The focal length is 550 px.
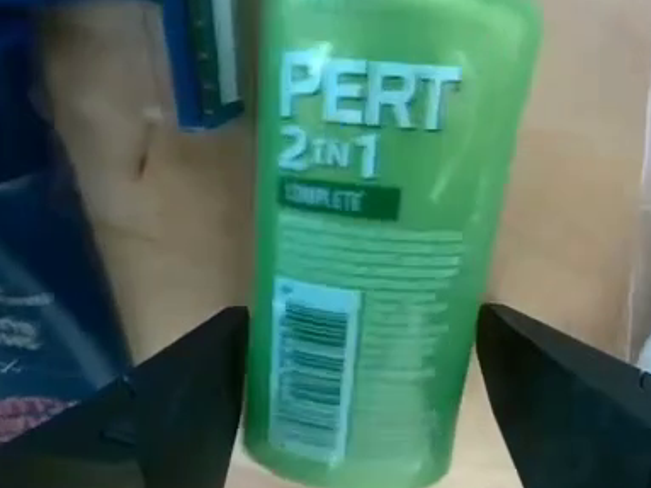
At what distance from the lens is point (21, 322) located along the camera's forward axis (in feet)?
0.297

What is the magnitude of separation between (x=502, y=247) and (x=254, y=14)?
5.9cm

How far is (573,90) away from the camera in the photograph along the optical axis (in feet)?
0.297

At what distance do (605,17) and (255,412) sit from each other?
0.083 meters

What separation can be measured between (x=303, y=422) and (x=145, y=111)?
5.6 cm

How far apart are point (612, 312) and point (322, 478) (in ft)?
0.211

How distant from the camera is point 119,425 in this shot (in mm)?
62

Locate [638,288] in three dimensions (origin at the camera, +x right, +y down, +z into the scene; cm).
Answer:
(5.9, 0.8, 10.4)

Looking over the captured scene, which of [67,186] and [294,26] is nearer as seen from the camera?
[294,26]

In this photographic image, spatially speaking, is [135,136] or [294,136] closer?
[294,136]

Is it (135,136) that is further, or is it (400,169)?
(135,136)

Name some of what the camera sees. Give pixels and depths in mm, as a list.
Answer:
- green bottle (376,194): 70 mm

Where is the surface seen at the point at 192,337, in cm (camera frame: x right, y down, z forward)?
(-2.1, 1.5, 8.8)

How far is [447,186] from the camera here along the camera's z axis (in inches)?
2.77

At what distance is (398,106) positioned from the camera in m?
0.066

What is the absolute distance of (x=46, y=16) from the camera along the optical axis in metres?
0.085

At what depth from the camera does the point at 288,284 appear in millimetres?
77

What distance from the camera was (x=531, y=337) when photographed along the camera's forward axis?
9.0 cm
